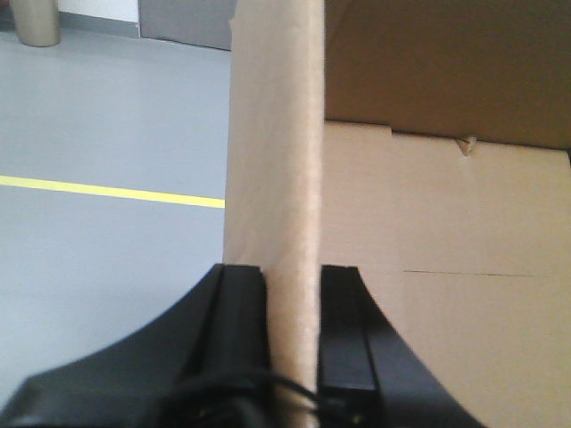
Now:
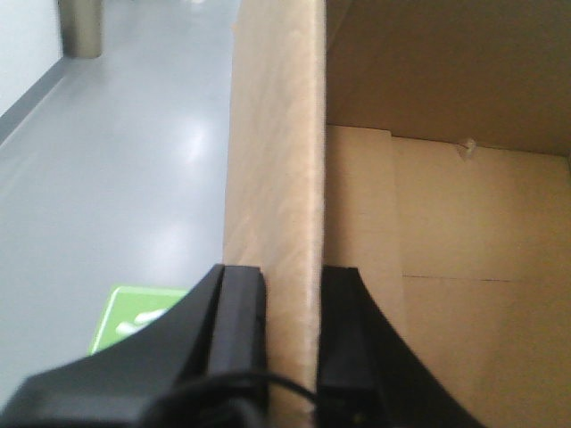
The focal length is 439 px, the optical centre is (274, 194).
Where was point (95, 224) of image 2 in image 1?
[101, 218]
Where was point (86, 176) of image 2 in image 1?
[93, 171]
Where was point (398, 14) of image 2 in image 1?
out of view
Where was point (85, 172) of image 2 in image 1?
[92, 167]
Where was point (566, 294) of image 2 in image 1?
out of view
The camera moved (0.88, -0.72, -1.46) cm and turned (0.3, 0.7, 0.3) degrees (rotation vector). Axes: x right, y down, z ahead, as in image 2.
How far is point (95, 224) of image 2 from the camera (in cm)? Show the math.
In image 1: (101, 218)
Lens distortion: small
Without the rotation = (101, 218) rotated by (-0.3, -0.7, -0.3) degrees = (95, 221)
Shift in y = 221 − 224 = -3 px, too small to triangulate
Depth ≈ 152.0 cm
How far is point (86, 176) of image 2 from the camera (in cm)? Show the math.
In image 1: (93, 171)
Lens distortion: small
Without the rotation = (93, 171) rotated by (-0.3, -0.7, -0.3) degrees = (87, 174)
Shift in y = 174 − 176 = -2 px, too small to triangulate
Depth ≈ 170.8 cm
